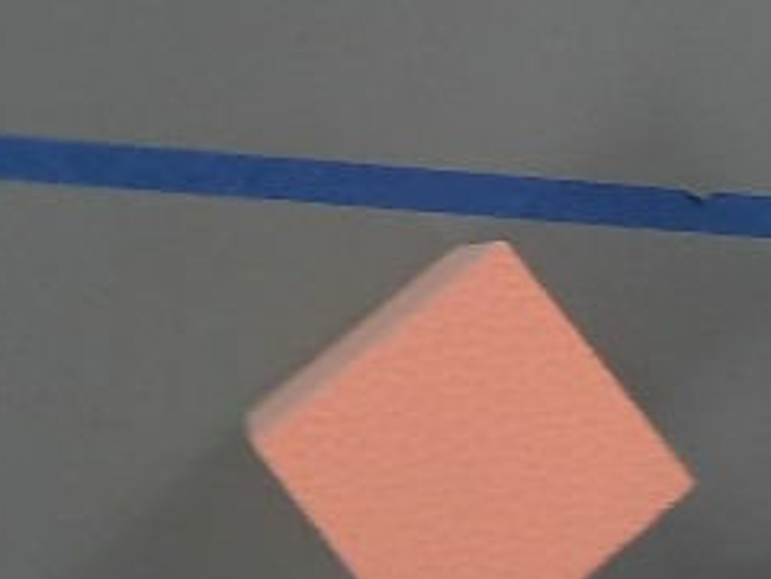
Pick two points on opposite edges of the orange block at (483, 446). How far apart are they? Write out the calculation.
Physical size ≈ 5.9 cm
Endpoints: (343, 558), (595, 358)
Apparent size = √((595 - 343)² + (558 - 358)²) = 322 px
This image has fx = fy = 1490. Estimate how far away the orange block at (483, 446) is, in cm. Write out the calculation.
Depth = focal length × physical size / apparent size = 1490 × 5.9 / 322 = 27.3 cm
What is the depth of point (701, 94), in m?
0.354
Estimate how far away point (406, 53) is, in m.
0.344
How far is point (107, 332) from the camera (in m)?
0.330
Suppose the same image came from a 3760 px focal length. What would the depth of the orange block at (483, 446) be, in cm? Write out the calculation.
Depth = focal length × physical size / apparent size = 3760 × 5.9 / 322 = 68.9 cm
